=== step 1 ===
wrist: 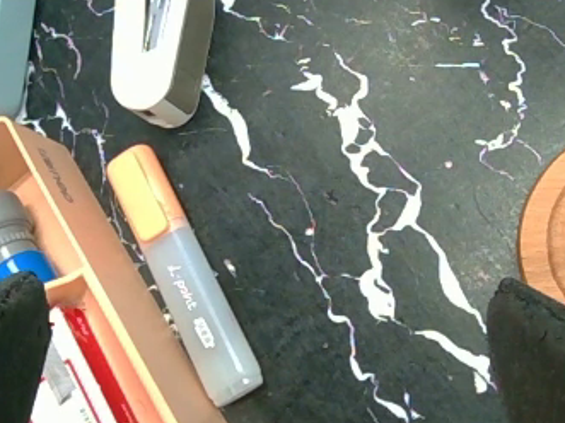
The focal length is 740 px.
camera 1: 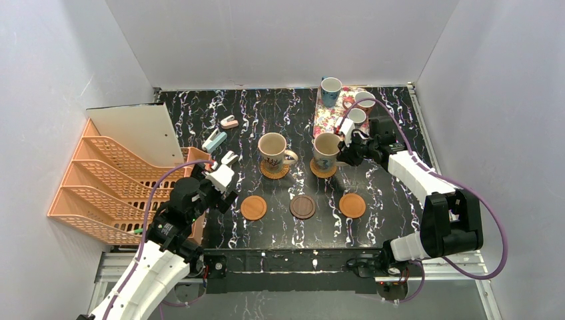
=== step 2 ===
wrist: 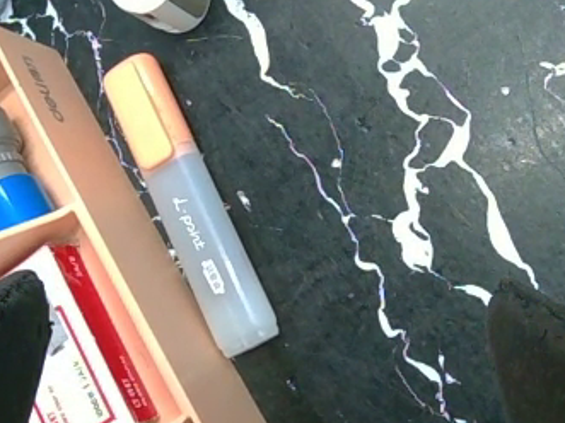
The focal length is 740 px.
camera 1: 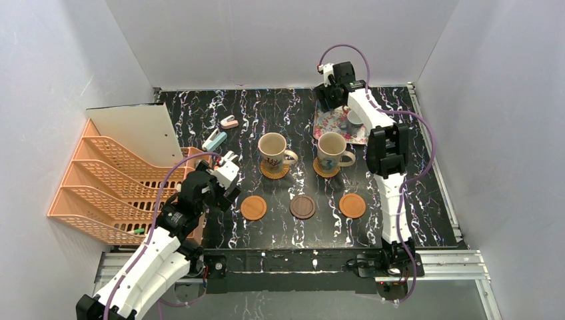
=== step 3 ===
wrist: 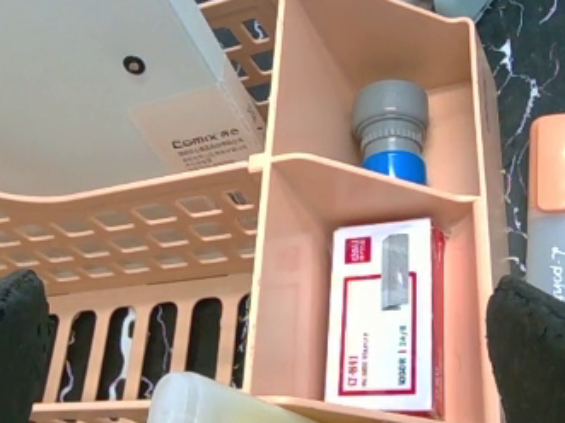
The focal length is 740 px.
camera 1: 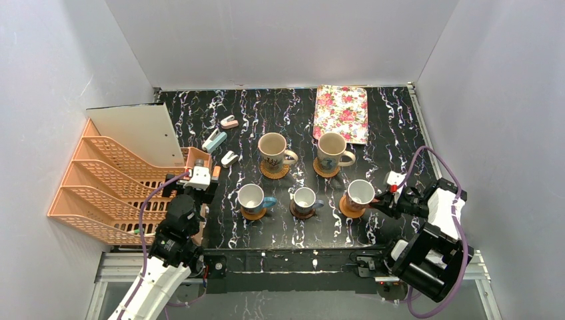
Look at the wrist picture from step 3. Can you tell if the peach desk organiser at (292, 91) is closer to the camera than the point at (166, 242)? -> yes
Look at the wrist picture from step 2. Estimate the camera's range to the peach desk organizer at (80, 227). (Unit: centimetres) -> roughly 25.9 cm
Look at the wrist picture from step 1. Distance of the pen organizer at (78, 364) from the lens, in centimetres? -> roughly 27.7 cm
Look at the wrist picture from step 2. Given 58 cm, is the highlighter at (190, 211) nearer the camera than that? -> yes
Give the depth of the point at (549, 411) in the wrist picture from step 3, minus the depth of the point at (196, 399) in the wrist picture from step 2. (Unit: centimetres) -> -11.2 cm
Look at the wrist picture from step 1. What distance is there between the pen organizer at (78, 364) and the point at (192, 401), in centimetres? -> roughly 4.5 cm
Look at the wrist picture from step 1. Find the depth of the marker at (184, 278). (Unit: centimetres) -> roughly 30.1 cm
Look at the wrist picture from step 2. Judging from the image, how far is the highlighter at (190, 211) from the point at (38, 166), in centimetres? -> roughly 7.6 cm
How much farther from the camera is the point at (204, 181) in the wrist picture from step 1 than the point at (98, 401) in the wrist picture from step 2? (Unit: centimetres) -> 8.4 cm
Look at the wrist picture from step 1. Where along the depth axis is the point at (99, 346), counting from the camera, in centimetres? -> roughly 28.7 cm
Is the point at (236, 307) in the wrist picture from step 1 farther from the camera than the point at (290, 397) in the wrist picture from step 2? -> yes
